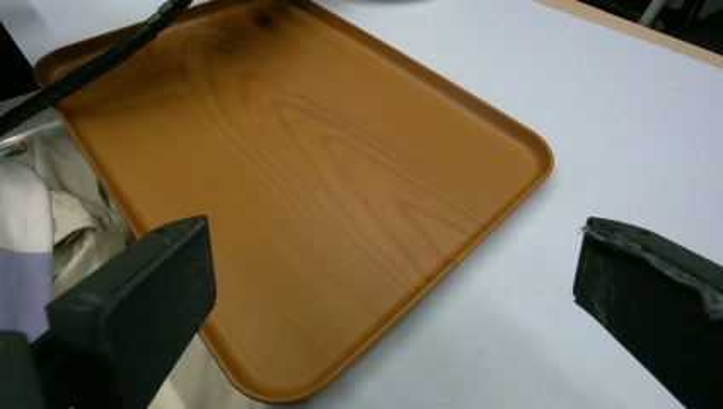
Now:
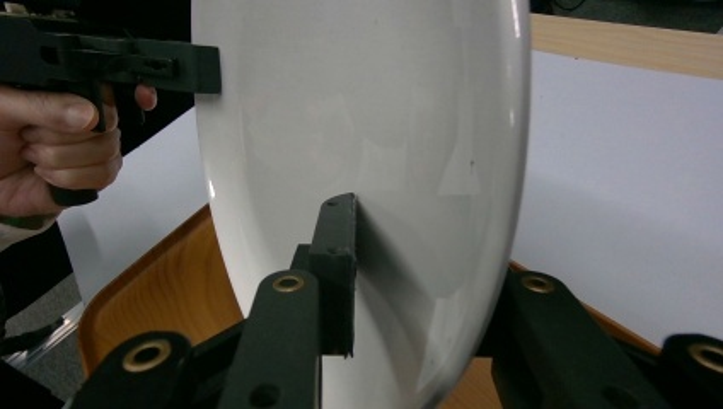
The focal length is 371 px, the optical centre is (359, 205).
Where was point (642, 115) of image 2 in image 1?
[541, 29]
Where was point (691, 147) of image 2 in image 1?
[565, 50]
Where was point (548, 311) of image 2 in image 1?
on the gripper
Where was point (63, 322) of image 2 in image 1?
out of view
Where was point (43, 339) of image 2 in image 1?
out of view
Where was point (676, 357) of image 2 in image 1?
on the gripper
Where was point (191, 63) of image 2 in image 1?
out of view
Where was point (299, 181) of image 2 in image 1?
out of view
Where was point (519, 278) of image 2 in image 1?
on the gripper
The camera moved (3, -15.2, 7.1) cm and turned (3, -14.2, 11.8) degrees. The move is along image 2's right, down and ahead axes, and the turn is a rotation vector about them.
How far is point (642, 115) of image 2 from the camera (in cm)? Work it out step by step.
In image 1: (541, 29)
Lens distortion: small
Without the rotation = (541, 29) rotated by (-3, 14.2, -11.8) degrees = (619, -21)
Disparity in y = -21 - 115 = -136 px
Pixels from centre = -21 - 205 = -226 px
Depth = (focal length × move down - pixels from centre × move ahead) / disparity = (371 × (-15.2) - (-226) × 7.1) / (-136) = (-5639.2 - (-1604.6)) / (-136) = -4034.6 / (-136) = 29.7 cm
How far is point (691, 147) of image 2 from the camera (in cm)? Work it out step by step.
In image 1: (565, 50)
Lens distortion: small
Without the rotation = (565, 50) rotated by (-3, 14.2, -11.8) degrees = (655, -8)
Disparity in y = -8 - 147 = -155 px
Pixels from centre = -8 - 205 = -213 px
Depth = (focal length × move down - pixels from centre × move ahead) / disparity = (371 × (-15.2) - (-213) × 7.1) / (-155) = (-5639.2 - (-1512.3)) / (-155) = -4126.9 / (-155) = 26.6 cm
